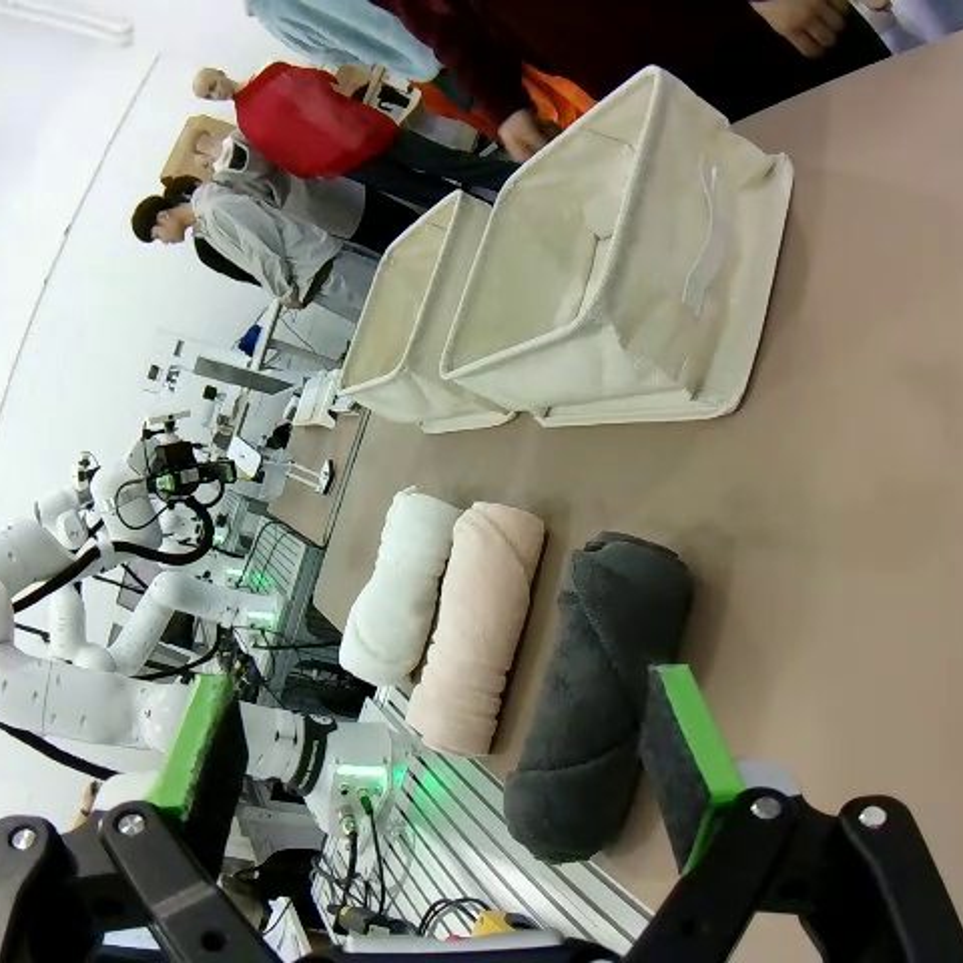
[request] Would turning the camera left swing it away from or toward the dark grey towel at (628, 590)?
[reply] away from
[request] Is the dark grey towel at (628, 590) less or more of a hazard to an arm working on the right side of the view than to one on the left?
[reply] more
